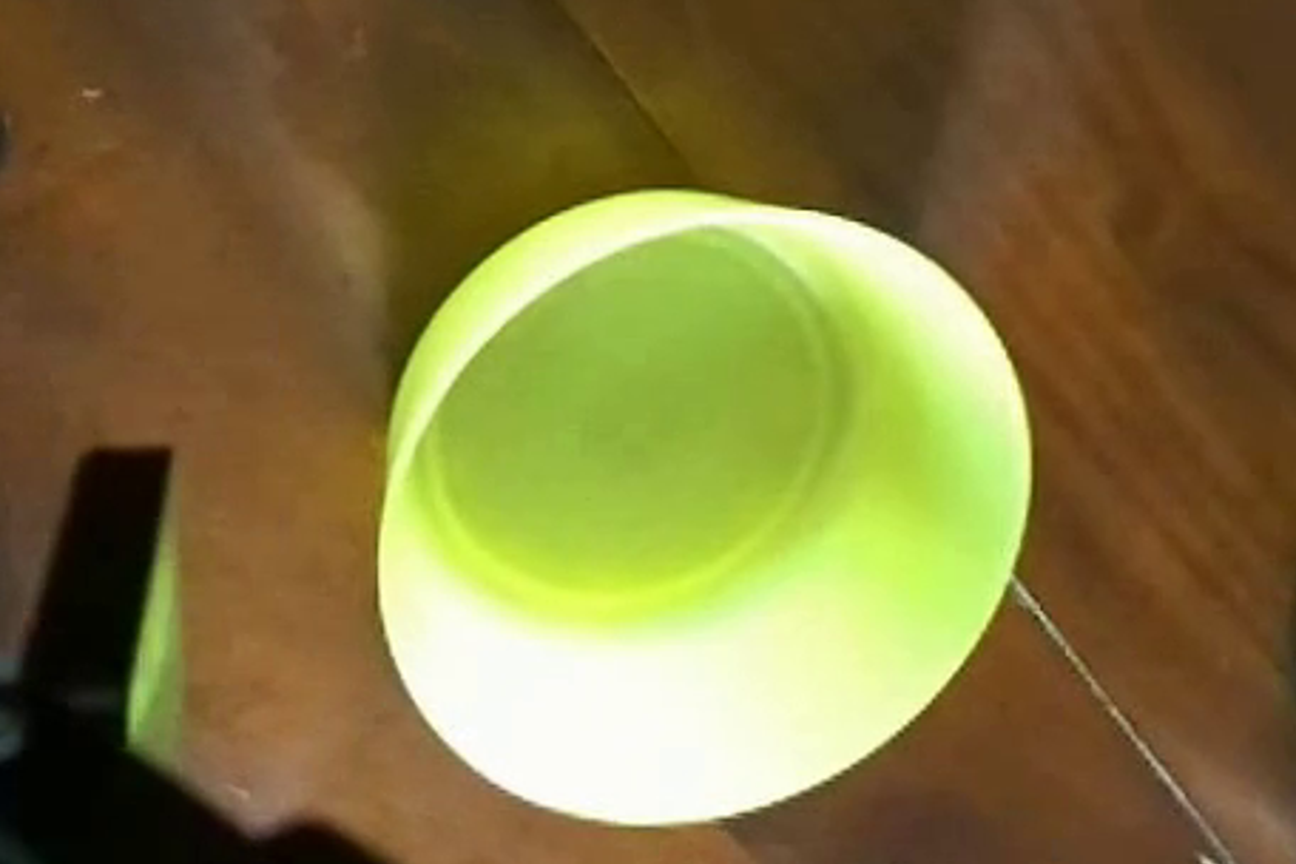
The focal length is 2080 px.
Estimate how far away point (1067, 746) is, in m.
0.461
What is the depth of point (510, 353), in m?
0.397
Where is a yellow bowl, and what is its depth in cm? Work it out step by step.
Location: (714, 459)
Edge pixels: (390, 463), (1010, 566)
Size in the image = sqrt((1010 - 390)^2 + (566 - 463)^2) = 628 px
Real size ≈ 11.5 cm
Distance from the camera = focal length * real size / size in the image = 2080 * 11.5 / 628 = 38.1 cm
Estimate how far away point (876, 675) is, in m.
0.385
